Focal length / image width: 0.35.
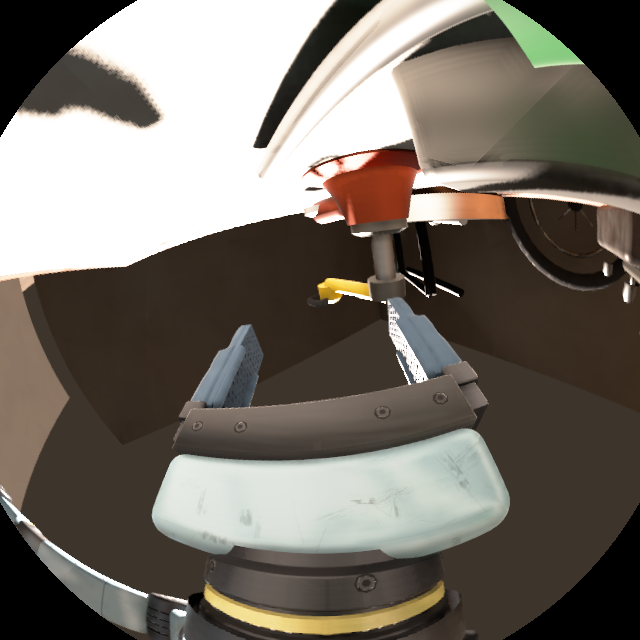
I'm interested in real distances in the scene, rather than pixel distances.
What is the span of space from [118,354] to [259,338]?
1506mm

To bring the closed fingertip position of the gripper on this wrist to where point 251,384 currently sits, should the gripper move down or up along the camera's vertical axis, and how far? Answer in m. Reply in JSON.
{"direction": "down", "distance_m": 0.033}

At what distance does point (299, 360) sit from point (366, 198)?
2.561 metres

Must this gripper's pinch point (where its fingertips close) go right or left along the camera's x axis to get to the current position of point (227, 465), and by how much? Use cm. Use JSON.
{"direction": "left", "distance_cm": 2.6}

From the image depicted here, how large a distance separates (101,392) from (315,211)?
103.36 inches

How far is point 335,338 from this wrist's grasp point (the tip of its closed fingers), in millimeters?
2720

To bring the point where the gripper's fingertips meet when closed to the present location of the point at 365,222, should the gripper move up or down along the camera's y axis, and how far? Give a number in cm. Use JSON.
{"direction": "up", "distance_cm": 8.3}

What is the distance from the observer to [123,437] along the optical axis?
1542mm

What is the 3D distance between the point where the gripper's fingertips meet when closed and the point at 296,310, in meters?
2.310

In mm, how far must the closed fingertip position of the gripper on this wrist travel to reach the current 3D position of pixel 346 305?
2703

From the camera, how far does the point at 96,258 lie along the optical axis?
0.452ft

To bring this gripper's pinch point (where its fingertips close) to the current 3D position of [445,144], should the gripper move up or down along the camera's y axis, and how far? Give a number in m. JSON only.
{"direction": "up", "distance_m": 0.049}

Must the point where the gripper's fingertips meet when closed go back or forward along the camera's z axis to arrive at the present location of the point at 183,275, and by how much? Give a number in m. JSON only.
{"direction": "forward", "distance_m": 1.556}

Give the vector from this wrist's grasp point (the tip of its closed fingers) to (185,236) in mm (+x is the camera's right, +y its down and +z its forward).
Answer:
(-242, -156, 175)

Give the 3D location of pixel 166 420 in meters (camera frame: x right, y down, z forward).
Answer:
(-1.671, 1.094, 1.840)

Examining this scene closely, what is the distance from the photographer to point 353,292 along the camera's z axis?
241 mm

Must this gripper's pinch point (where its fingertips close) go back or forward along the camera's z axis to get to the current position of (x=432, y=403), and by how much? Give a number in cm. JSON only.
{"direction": "back", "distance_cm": 9.9}

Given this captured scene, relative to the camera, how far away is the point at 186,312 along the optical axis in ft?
5.902

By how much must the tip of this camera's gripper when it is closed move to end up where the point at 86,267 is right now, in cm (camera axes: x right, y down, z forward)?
(-29.3, -7.2, 0.7)

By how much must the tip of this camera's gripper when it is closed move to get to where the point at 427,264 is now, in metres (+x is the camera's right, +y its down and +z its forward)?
(0.871, -0.456, 1.465)
